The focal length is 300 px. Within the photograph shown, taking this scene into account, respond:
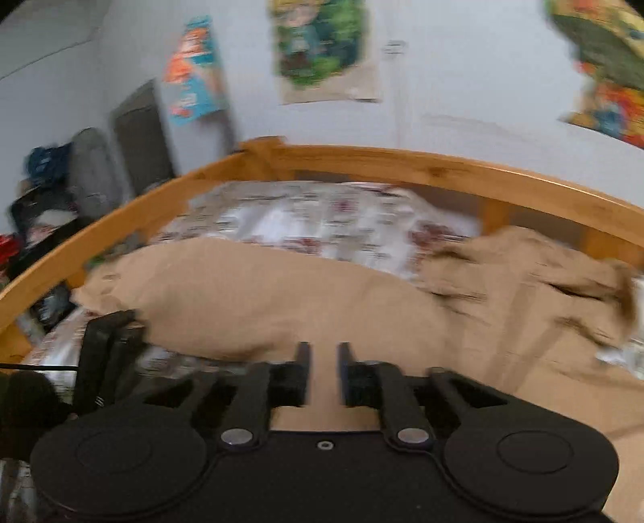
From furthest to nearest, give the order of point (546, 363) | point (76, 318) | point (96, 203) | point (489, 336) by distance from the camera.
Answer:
1. point (96, 203)
2. point (76, 318)
3. point (489, 336)
4. point (546, 363)

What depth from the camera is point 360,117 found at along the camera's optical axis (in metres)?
0.554

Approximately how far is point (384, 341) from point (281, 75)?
0.624 meters

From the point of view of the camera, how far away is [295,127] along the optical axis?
0.660 meters

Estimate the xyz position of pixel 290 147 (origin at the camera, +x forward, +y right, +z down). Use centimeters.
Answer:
(62.5, -8.1, -29.1)

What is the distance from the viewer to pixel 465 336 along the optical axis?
0.337 metres

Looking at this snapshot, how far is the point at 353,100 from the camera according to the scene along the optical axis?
539 millimetres

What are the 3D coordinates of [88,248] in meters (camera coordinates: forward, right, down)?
(0.425, -0.436, -0.055)

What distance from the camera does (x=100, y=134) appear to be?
57.76 inches

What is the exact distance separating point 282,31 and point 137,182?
1.422 metres

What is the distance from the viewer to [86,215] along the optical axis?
1491 mm

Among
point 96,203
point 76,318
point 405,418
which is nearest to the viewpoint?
point 405,418

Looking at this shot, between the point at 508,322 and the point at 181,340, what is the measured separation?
16.63 inches

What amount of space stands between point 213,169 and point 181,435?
66.7 centimetres

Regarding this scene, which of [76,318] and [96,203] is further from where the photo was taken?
[96,203]

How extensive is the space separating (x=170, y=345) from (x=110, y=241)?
0.268 meters

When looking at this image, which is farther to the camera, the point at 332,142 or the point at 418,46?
the point at 332,142

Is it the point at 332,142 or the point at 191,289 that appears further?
the point at 332,142

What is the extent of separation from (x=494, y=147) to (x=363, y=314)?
36.3 centimetres

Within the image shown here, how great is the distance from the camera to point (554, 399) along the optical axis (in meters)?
0.243

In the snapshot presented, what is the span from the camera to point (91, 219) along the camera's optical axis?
152.1 cm

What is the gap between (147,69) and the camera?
893mm

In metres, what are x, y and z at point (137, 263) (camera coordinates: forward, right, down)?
(0.472, -0.346, -0.027)
